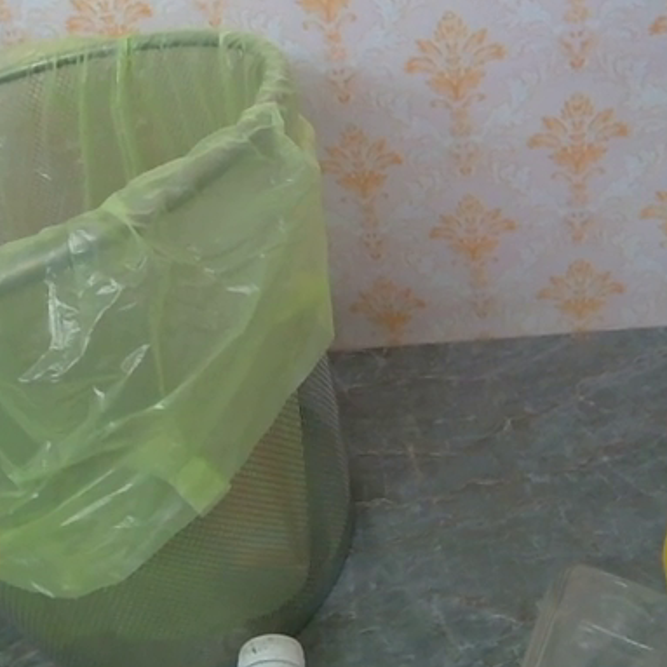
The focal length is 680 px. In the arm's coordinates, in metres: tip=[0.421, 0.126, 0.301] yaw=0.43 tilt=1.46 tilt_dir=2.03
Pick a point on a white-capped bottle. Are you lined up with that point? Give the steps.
White-capped bottle: at (272, 659)
Spot straight below the gripper: below the picture
Error right in the picture ≈ -0.081 m
Error up in the picture ≈ 0.110 m
Picture right, in the arm's axes = (cos(yaw), sin(yaw)) = (cos(0.43), sin(0.43)) = (0.909, 0.417)
Picture up, in the arm's axes = (-sin(yaw), cos(yaw)) = (-0.417, 0.909)
Move = error right × picture right + error up × picture up = -0.081 × (0.909, 0.417) + 0.110 × (-0.417, 0.909) = (-0.119, 0.066) m
Target = tip + move = (0.421, 0.126) + (-0.119, 0.066) = (0.302, 0.192) m
Distance to move = √((-0.119)² + 0.066²) = 0.136 m
Lined up (within 0.02 m)? 0.136 ≥ 0.02, so no
